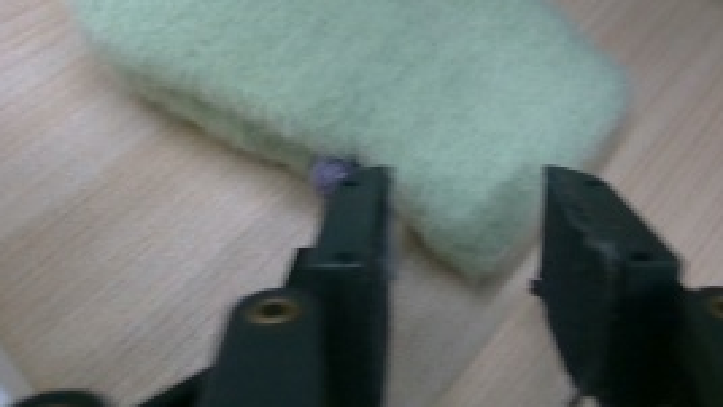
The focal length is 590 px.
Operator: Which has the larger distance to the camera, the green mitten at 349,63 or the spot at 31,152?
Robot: spot at 31,152
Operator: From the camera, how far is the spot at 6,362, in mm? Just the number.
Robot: 108
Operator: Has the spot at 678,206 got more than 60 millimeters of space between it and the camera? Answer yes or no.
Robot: yes
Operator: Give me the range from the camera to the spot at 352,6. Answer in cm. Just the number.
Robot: 12
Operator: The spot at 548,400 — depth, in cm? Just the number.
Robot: 11
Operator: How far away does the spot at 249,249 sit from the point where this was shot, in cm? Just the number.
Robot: 12
